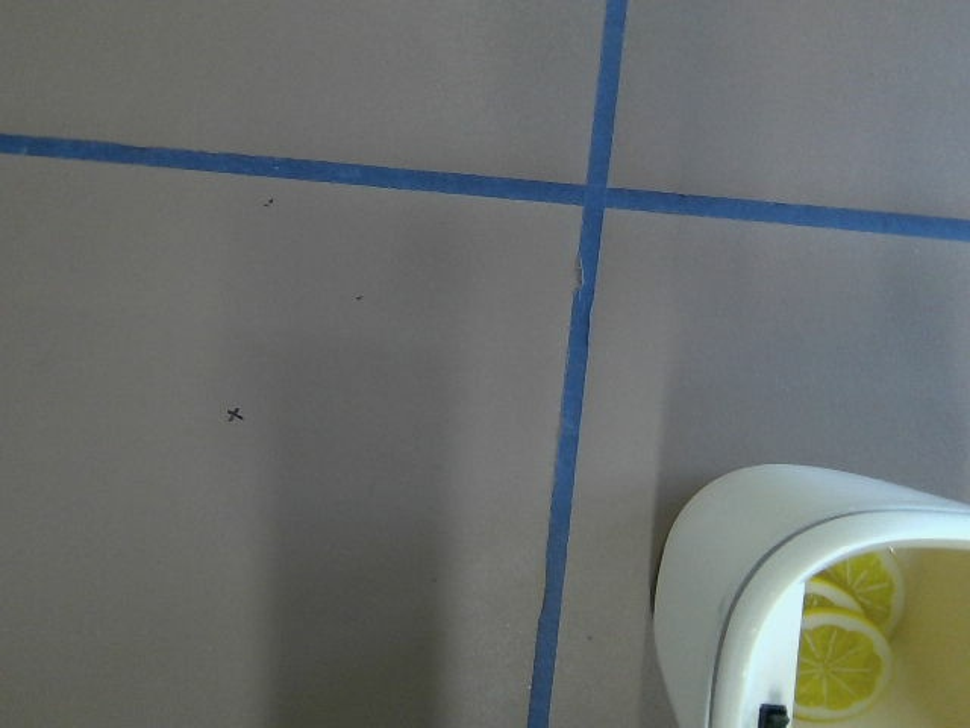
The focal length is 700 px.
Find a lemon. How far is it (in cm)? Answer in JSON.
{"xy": [870, 577], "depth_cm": 32.9}
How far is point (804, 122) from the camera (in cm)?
33.5
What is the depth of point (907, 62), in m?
0.333
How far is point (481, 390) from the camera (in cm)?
34.3
